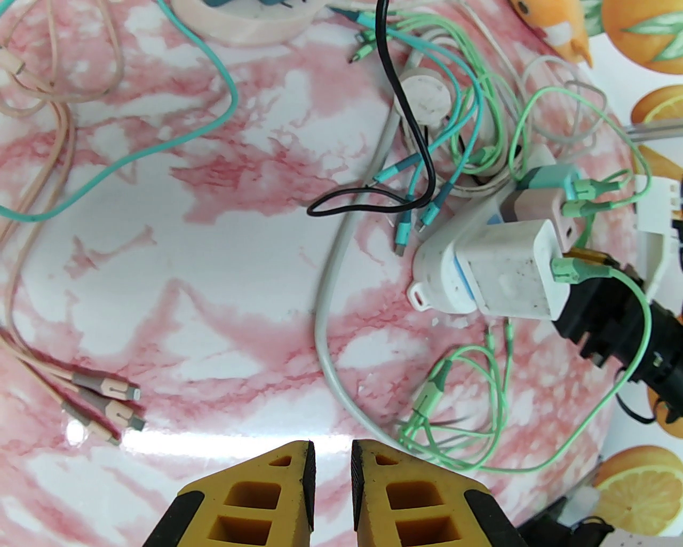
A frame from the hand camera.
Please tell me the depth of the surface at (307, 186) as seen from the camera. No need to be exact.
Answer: 20 cm
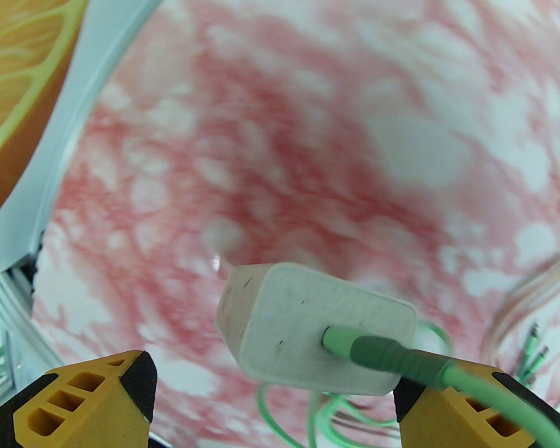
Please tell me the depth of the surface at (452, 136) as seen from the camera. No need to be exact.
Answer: 11 cm
